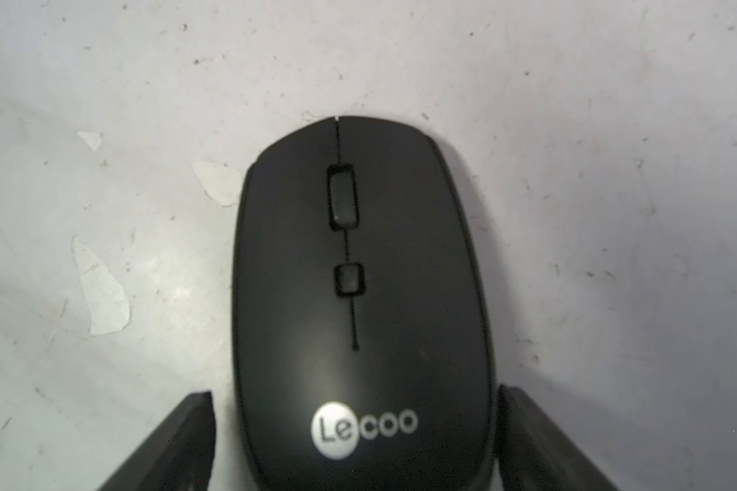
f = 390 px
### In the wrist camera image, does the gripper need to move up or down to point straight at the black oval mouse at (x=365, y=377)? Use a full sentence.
As shown by the wrist cam, the gripper reaches the black oval mouse in aim by moving up.

